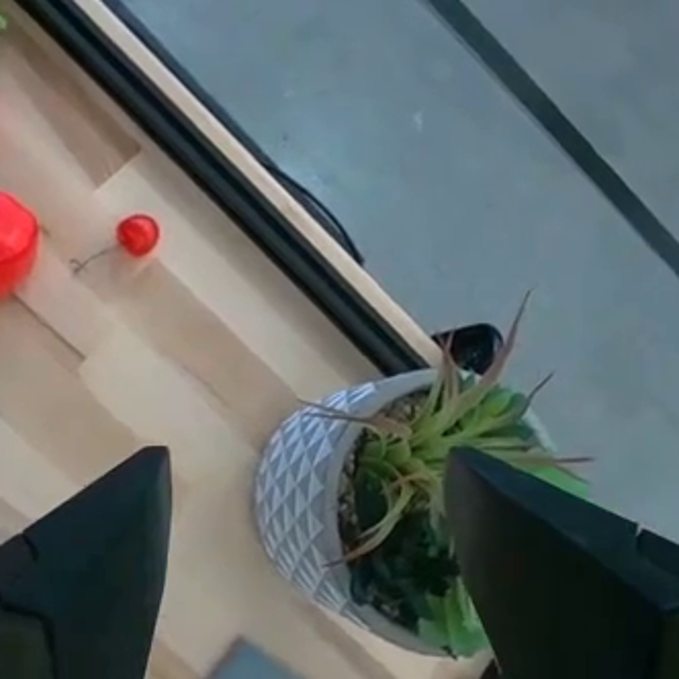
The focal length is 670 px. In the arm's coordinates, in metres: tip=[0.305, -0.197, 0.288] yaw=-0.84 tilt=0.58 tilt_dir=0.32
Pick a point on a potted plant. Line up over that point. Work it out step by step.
Potted plant: pixel (354, 459)
Going straight down, the gripper lands at: (153, 470)
Gap right in the image ≈ 0.078 m
Gap up in the image ≈ 0.006 m
Image right, in the arm's axes = (cos(yaw), sin(yaw)) = (cos(-0.84), sin(-0.84)) = (0.667, -0.745)
Image up, in the arm's axes = (-sin(yaw), cos(yaw)) = (0.745, 0.667)
Move = gap right × image right + gap up × image up = 0.078 × (0.667, -0.745) + 0.006 × (0.745, 0.667) = (0.056, -0.054) m
New position = tip + move = (0.305, -0.197) + (0.056, -0.054) = (0.361, -0.251) m
Distance to move = √(0.056² + (-0.054)²) = 0.078 m
Lined up to begin with (within 0.02 m)? 0.078 ≥ 0.02, so no
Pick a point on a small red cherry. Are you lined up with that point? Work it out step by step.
Small red cherry: pixel (136, 232)
Going straight down, the gripper lands at: (153, 470)
Gap right in the image ≈ -0.016 m
Gap up in the image ≈ 0.138 m
Image right, in the arm's axes = (cos(yaw), sin(yaw)) = (cos(-0.84), sin(-0.84)) = (0.667, -0.745)
Image up, in the arm's axes = (-sin(yaw), cos(yaw)) = (0.745, 0.667)
Move = gap right × image right + gap up × image up = -0.016 × (0.667, -0.745) + 0.138 × (0.745, 0.667) = (0.092, 0.104) m
New position = tip + move = (0.305, -0.197) + (0.092, 0.104) = (0.397, -0.093) m
Distance to move = √(0.092² + 0.104²) = 0.139 m
Lined up (within 0.02 m)? 0.139 ≥ 0.02, so no
